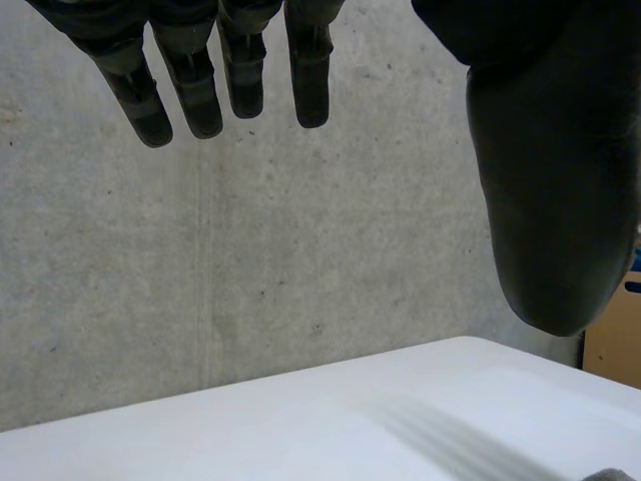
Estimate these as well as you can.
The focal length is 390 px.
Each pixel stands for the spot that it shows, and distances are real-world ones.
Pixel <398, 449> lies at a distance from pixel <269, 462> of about 159 mm.
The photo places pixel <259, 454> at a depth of 472 mm.
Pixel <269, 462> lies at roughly 457 mm from the camera.
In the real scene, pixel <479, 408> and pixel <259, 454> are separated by 336 mm, point to point.
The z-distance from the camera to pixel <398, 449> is 488 mm.
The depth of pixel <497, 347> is 892 mm.
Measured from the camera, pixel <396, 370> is 742 mm away.
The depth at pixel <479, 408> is 593 mm.
